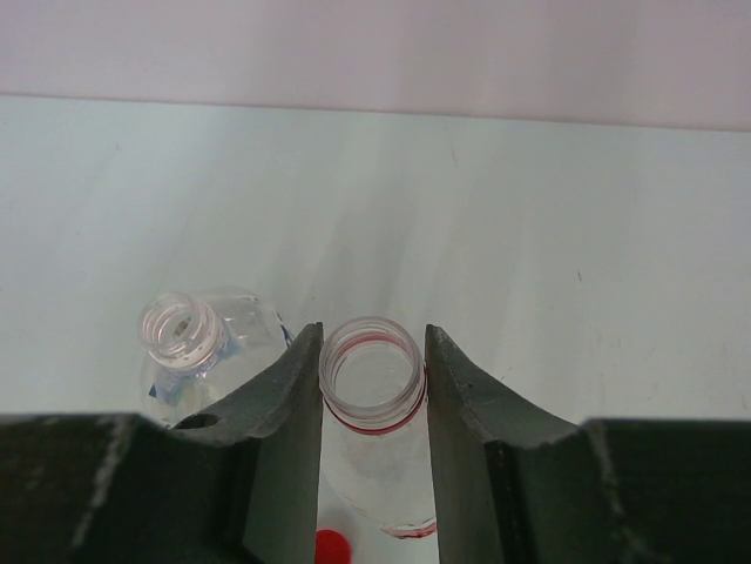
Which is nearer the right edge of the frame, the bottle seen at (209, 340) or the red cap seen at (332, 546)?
the red cap

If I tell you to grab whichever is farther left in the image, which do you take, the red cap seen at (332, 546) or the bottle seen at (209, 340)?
the bottle

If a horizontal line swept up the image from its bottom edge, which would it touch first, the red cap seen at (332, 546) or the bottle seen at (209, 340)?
the red cap

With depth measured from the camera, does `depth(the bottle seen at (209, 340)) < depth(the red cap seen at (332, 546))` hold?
yes

